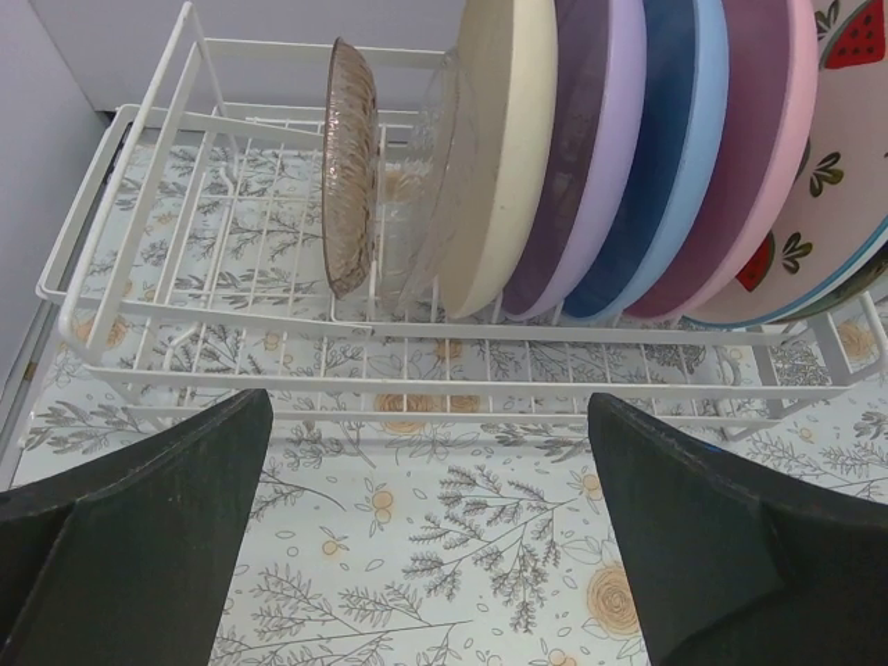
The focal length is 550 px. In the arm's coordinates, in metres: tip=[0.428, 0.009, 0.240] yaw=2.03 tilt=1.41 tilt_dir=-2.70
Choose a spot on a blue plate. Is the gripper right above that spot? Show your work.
Blue plate: at (686, 93)
Where the gripper would land: (400, 546)
Offset right in the picture ≈ 0.100 m
Offset up in the picture ≈ 0.132 m
Picture right, in the arm's axes = (cos(yaw), sin(yaw)) = (cos(2.03), sin(2.03)) = (-0.443, 0.896)
Picture up, in the arm's axes = (-sin(yaw), cos(yaw)) = (-0.896, -0.443)
Move = offset right × picture right + offset up × picture up = 0.100 × (-0.443, 0.896) + 0.132 × (-0.896, -0.443) = (-0.163, 0.031) m
Goal = tip + move = (0.428, 0.009) + (-0.163, 0.031) = (0.265, 0.040) m
Distance to move = √((-0.163)² + 0.031²) = 0.166 m
Lined up (within 0.02 m)? 0.166 ≥ 0.02, so no
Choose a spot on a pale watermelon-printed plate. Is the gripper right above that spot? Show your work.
Pale watermelon-printed plate: at (830, 228)
Where the gripper would land: (400, 546)
Offset right in the picture ≈ 0.193 m
Offset up in the picture ≈ 0.115 m
Picture right, in the arm's axes = (cos(yaw), sin(yaw)) = (cos(2.03), sin(2.03)) = (-0.443, 0.896)
Picture up, in the arm's axes = (-sin(yaw), cos(yaw)) = (-0.896, -0.443)
Move = offset right × picture right + offset up × picture up = 0.193 × (-0.443, 0.896) + 0.115 × (-0.896, -0.443) = (-0.189, 0.122) m
Goal = tip + move = (0.428, 0.009) + (-0.189, 0.122) = (0.239, 0.131) m
Distance to move = √((-0.189)² + 0.122²) = 0.225 m
Lined up (within 0.02 m)? 0.225 ≥ 0.02, so no
